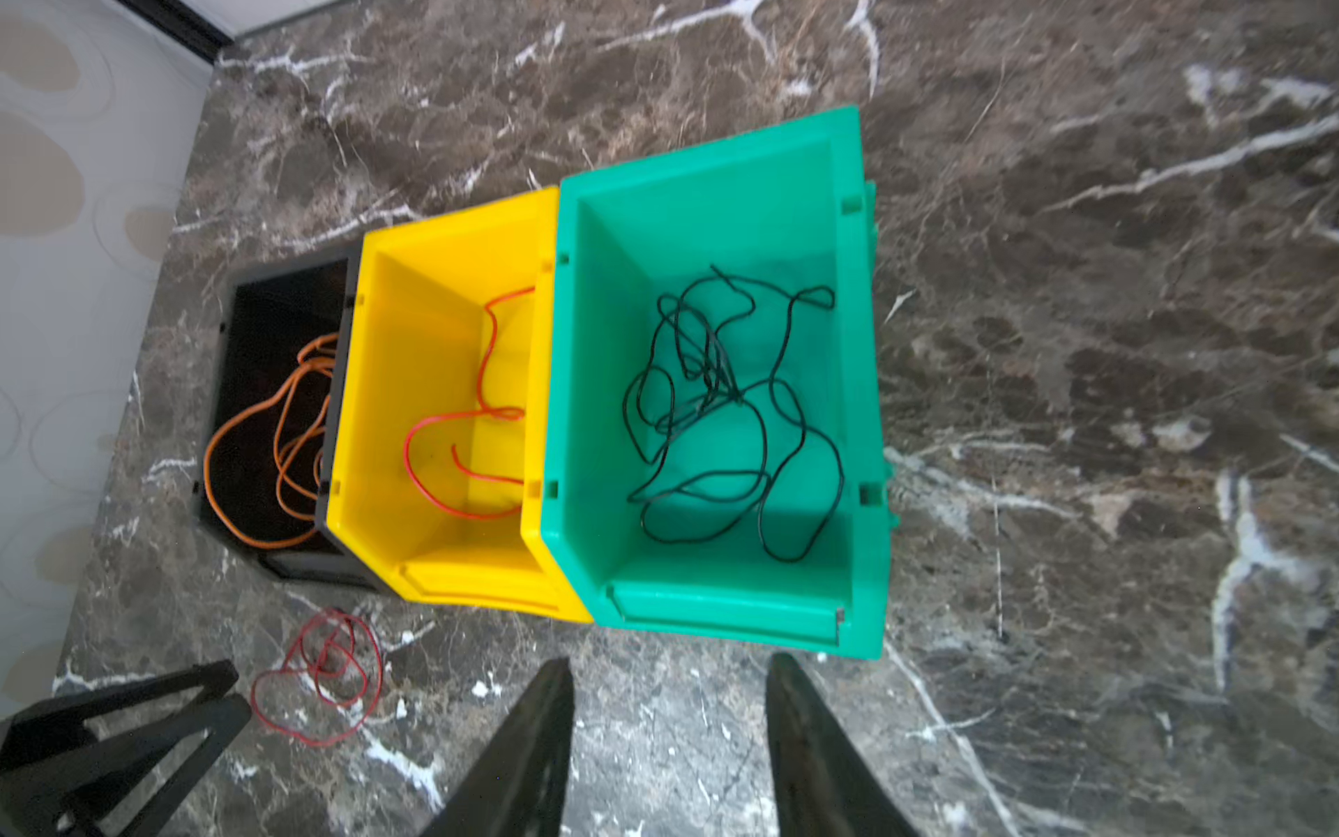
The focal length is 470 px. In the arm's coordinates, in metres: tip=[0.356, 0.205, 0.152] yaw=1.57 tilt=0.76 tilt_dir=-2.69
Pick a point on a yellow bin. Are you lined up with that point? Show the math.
Yellow bin: pixel (434, 239)
Spot straight below the gripper: (759, 603)
Gap right in the picture ≈ -0.148 m
Gap up in the picture ≈ 0.157 m
Picture right, in the arm's axes = (cos(yaw), sin(yaw)) = (cos(1.57), sin(1.57)) = (0.001, 1.000)
Picture up, in the arm's axes = (-sin(yaw), cos(yaw)) = (-1.000, 0.001)
Move = gap right × picture right + gap up × picture up = -0.148 × (0.001, 1.000) + 0.157 × (-1.000, 0.001) = (-0.157, -0.148) m
Goal = tip + move = (0.356, 0.205) + (-0.157, -0.148) = (0.199, 0.057) m
Length of the move = √((-0.157)² + (-0.148)²) = 0.216 m
Lined up (within 0.02 m)? 0.216 ≥ 0.02, so no
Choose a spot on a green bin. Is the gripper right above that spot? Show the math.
Green bin: pixel (862, 363)
Spot straight below the gripper: (759, 603)
Gap right in the picture ≈ 0.042 m
Gap up in the picture ≈ 0.074 m
Picture right, in the arm's axes = (cos(yaw), sin(yaw)) = (cos(1.57), sin(1.57)) = (0.001, 1.000)
Picture up, in the arm's axes = (-sin(yaw), cos(yaw)) = (-1.000, 0.001)
Move = gap right × picture right + gap up × picture up = 0.042 × (0.001, 1.000) + 0.074 × (-1.000, 0.001) = (-0.074, 0.042) m
Goal = tip + move = (0.356, 0.205) + (-0.074, 0.042) = (0.282, 0.247) m
Length of the move = √((-0.074)² + 0.042²) = 0.085 m
Lined up (within 0.02 m)? 0.085 ≥ 0.02, so no
